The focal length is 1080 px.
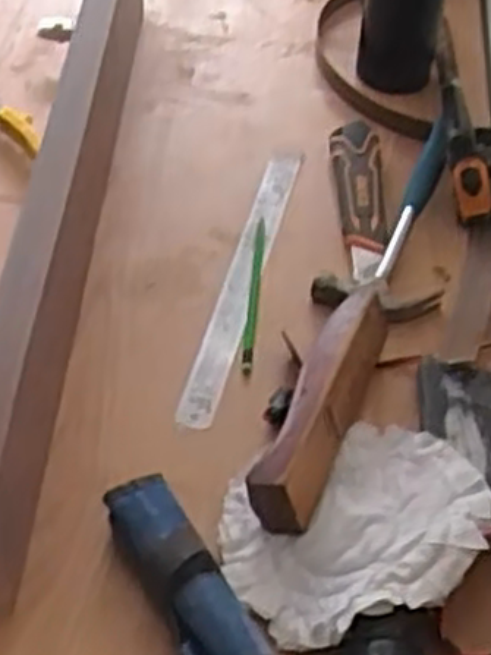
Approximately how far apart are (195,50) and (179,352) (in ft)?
1.396

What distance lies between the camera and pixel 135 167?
992 millimetres

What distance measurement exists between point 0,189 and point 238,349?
285 mm

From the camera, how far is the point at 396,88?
1.116m

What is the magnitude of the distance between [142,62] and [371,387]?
0.456 m

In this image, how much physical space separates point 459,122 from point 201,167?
0.240 m

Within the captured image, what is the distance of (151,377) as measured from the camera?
84.5 cm

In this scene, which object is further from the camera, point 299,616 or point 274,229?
point 274,229

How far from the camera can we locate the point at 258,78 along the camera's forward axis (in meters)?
1.101

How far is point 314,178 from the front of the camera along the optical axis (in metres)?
0.992

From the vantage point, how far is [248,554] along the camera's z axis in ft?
2.389

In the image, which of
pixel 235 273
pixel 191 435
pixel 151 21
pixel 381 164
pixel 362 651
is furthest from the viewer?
pixel 151 21

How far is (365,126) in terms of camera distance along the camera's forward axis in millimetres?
1018

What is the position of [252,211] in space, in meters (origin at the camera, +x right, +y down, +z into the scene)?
(0.007, -0.104, 0.960)

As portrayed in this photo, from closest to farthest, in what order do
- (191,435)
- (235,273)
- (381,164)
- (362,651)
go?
(362,651) → (191,435) → (235,273) → (381,164)

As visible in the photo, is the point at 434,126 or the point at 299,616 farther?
the point at 434,126

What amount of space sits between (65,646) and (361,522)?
0.669 ft

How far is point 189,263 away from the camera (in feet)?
3.058

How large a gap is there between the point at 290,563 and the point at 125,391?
20.1cm

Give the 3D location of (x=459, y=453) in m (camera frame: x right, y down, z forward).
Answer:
(0.150, 0.088, 0.767)

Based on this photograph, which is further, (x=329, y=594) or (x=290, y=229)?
(x=290, y=229)

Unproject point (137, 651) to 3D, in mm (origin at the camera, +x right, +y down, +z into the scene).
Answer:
(-67, 199, 688)

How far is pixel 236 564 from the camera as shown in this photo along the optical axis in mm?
723
